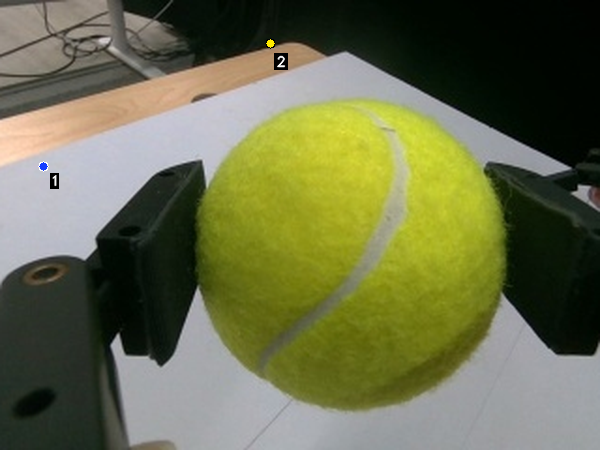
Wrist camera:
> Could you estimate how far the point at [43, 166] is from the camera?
0.354 m
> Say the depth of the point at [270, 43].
1.609 m
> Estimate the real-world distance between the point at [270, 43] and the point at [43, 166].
1.424 m
